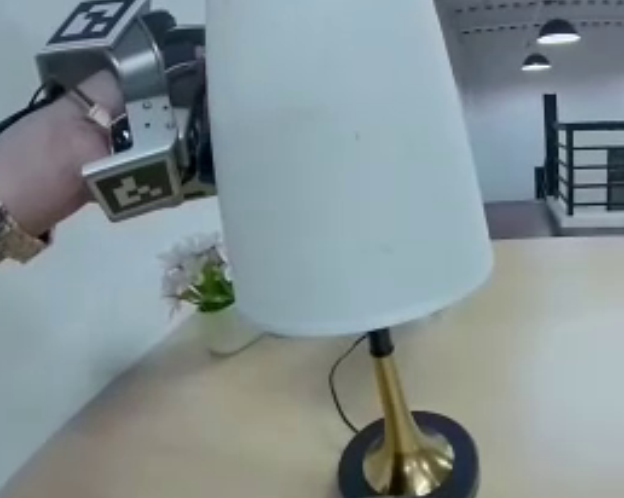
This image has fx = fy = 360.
Query: camera to the point at (318, 274) longer than camera to the point at (523, 400)? True or false?
Result: false
Query: Measure the straight-line distance from the point at (320, 66) to the point at (501, 155). (Unit: centimeters)
Result: 583.1cm
Query: Give me the depth of the point at (110, 109). (Unit: centimeters)
Result: 23.9cm
Query: Depth reading at the point at (320, 66) (centimeters)?
Result: 14.9cm
Query: Please give distance of the point at (318, 274) from the point at (134, 334). (Unit: centimeters)
Result: 69.4cm
